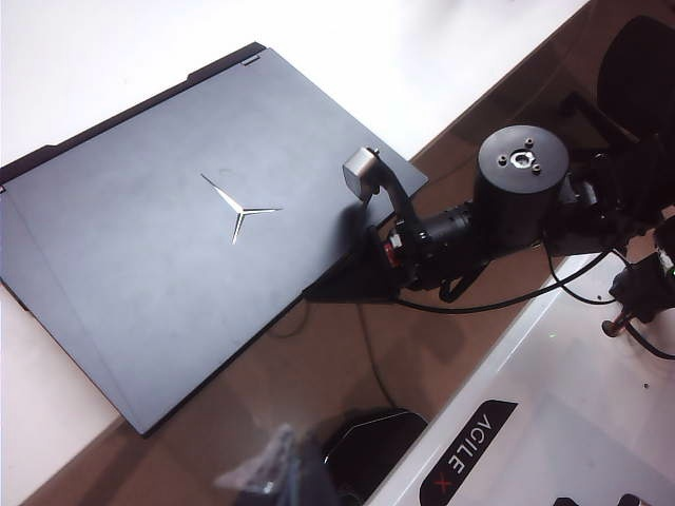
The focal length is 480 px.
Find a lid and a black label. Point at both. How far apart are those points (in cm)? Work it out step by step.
Lid: pixel (138, 254), depth ≈ 41.8 cm
Black label: pixel (461, 460), depth ≈ 43.6 cm
Difference in the image plane ≈ 34.0 cm
Depth difference = 43.6 − 41.8 = 1.8 cm
Total distance = √(difference in the image plane² + depth difference²) = √(34.0² + 1.8²) = 34.0 cm
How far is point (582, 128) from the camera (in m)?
1.830
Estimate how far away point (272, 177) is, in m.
0.492
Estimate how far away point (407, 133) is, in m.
0.591
